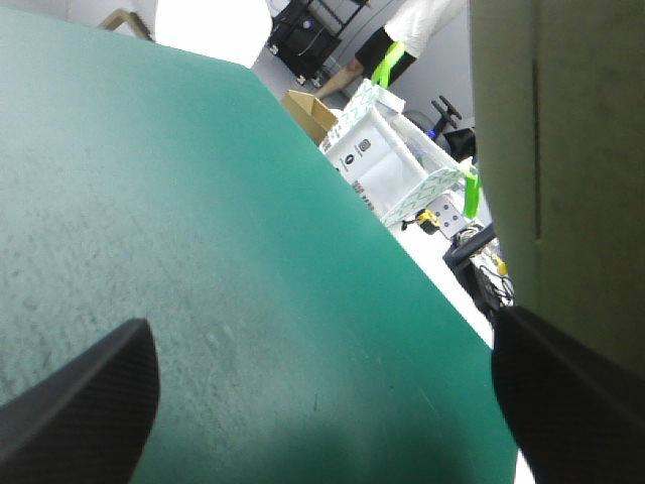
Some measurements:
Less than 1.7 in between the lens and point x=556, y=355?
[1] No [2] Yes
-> 1
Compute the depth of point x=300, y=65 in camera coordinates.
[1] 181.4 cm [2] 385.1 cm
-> 2
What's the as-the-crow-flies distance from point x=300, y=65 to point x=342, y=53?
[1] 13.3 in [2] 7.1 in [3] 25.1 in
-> 1
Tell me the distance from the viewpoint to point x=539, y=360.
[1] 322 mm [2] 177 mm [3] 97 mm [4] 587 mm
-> 3
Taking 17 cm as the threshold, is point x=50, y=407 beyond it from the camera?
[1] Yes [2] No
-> 2
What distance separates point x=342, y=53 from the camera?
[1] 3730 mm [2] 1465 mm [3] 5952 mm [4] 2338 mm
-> 1
